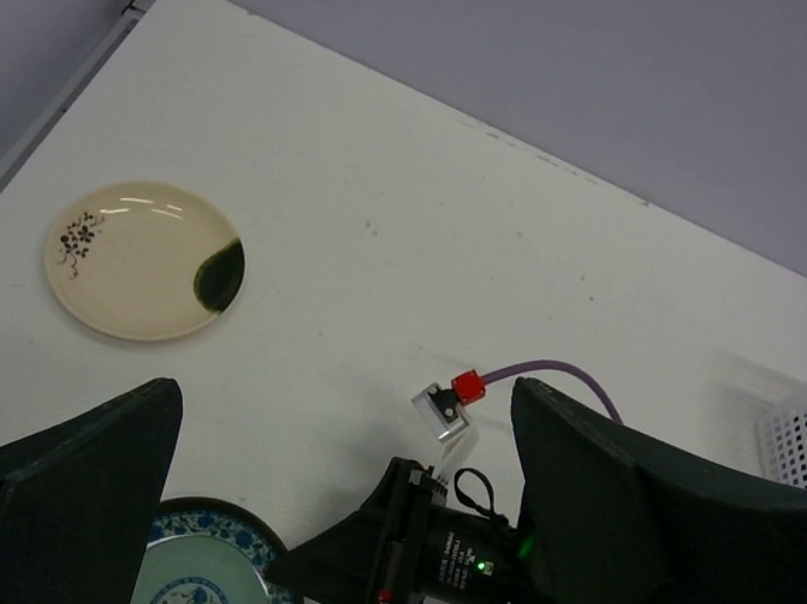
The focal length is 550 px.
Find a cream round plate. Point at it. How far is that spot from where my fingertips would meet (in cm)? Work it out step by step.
Where the fingertips would meet: at (344, 391), depth: about 14.9 cm
Cream round plate: at (136, 260), depth: about 44.3 cm
Ahead = object depth - fingertip depth = 44.3 - 14.9 = 29.4 cm
Right of the fingertips: about -17.9 cm
Down from the fingertips: about -7.2 cm
Distance = sqrt(ahead^2 + right^2 + down^2) = sqrt(29.4^2 + (-17.9)^2 + (-7.2)^2) = 35.2 cm
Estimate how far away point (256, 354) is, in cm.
44.7
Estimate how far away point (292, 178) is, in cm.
53.9
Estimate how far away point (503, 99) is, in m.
0.653
